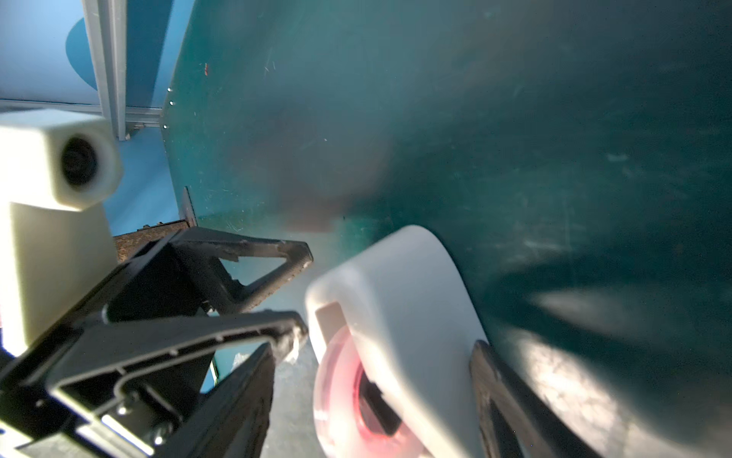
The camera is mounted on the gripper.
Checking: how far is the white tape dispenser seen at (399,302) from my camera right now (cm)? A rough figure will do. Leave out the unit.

9

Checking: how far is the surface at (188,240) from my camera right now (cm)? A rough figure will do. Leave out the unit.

16

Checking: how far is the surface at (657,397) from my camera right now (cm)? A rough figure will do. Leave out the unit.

7

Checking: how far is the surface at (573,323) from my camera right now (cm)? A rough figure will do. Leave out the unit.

9

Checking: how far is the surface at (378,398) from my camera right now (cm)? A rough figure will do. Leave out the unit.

9

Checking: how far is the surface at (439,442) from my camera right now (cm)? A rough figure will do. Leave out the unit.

8

